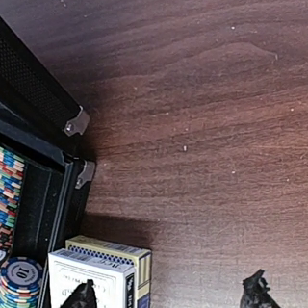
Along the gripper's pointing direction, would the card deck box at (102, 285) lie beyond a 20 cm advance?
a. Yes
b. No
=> b.
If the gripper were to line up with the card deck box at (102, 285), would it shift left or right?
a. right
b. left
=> b.
